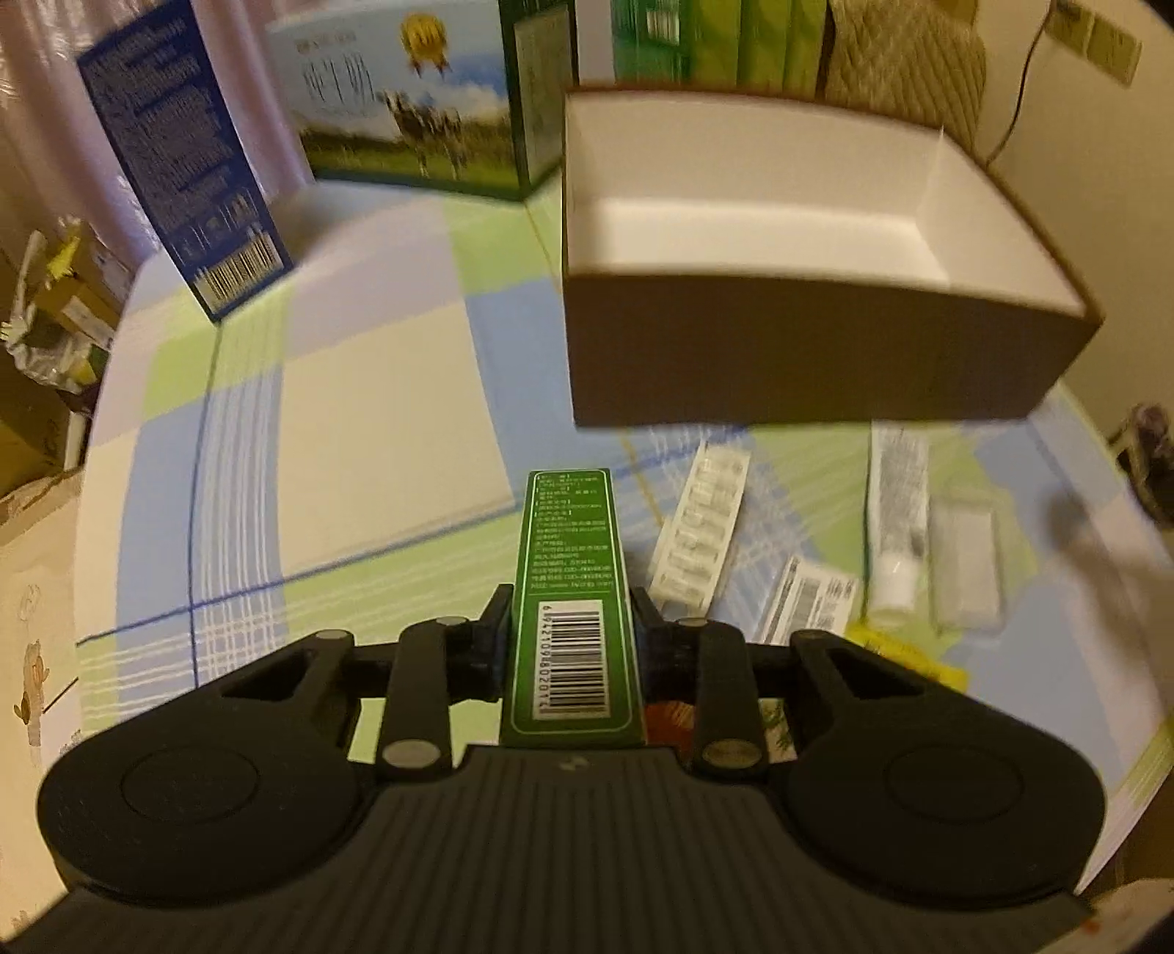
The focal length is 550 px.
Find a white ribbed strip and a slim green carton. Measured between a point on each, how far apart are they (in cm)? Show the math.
White ribbed strip: pixel (696, 536), depth: about 25.0 cm
Slim green carton: pixel (572, 588), depth: about 12.5 cm
Offset in the image plane: about 5.7 cm
Depth offset = 25.0 - 12.5 = 12.5 cm
Straight-line distance = sqrt(offset in the image plane^2 + depth offset^2) = sqrt(5.7^2 + 12.5^2) = 13.7 cm
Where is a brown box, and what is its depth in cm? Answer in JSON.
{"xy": [807, 366], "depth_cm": 27.4}
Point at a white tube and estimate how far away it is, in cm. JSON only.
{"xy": [895, 514], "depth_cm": 27.9}
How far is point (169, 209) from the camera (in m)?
0.300
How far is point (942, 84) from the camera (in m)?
0.545
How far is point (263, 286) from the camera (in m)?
0.416
